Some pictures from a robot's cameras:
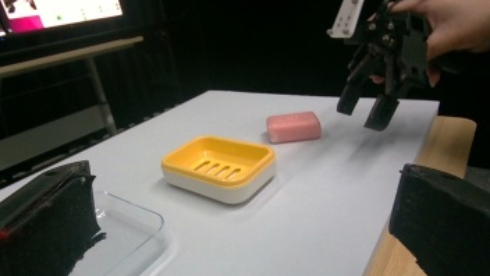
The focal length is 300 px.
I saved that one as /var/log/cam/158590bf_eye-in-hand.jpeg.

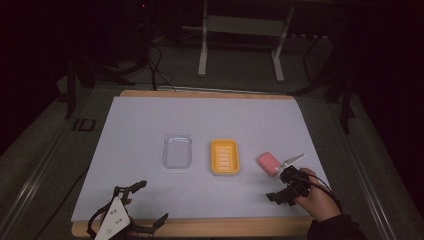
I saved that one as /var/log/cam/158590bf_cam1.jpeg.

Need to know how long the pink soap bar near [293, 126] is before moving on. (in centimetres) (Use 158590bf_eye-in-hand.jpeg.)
approx. 7.8 centimeters
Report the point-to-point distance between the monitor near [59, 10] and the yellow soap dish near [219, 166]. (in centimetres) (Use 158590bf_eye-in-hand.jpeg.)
approx. 174.9 centimeters
